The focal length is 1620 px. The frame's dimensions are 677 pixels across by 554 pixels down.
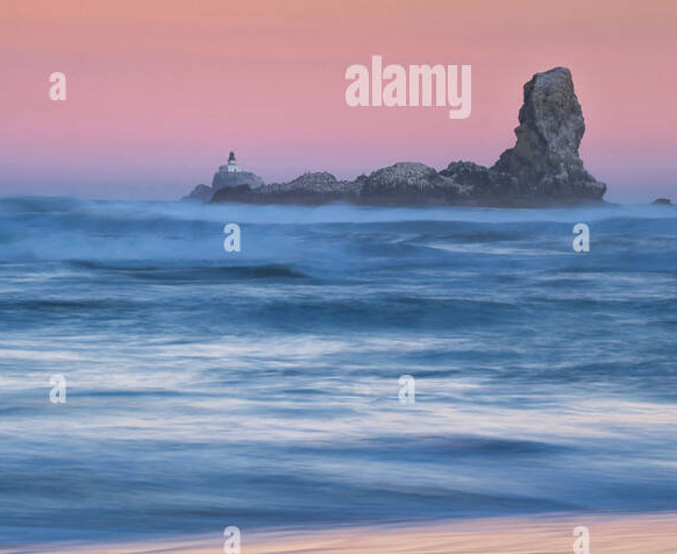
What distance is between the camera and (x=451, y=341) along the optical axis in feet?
76.6

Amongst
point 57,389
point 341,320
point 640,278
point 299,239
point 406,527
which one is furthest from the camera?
point 299,239

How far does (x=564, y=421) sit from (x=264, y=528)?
5143 millimetres

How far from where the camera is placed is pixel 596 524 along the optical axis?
8.81 m

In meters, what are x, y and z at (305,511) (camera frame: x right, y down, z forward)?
(-0.19, 1.36, 9.64)

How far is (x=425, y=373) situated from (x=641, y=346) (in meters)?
4.32

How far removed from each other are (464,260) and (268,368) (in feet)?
98.1

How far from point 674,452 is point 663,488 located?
1422 millimetres

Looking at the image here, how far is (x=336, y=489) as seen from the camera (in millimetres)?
10336

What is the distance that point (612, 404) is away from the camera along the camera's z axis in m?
15.2

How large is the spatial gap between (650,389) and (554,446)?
4888 mm

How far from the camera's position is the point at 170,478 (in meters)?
10.7

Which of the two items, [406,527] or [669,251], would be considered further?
[669,251]

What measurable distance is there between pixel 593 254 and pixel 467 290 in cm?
1877

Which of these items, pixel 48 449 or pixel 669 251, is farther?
pixel 669 251

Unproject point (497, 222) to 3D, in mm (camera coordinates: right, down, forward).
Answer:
(7650, -2595, 77923)

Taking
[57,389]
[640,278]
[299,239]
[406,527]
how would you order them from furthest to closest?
[299,239]
[640,278]
[57,389]
[406,527]

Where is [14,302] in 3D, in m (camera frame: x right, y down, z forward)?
(-5.67, 0.42, 28.86)

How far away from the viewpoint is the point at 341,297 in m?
30.3

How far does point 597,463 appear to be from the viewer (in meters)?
11.2

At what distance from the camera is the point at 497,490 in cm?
1020

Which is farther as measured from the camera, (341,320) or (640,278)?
(640,278)

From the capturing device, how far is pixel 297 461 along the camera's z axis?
11.4m
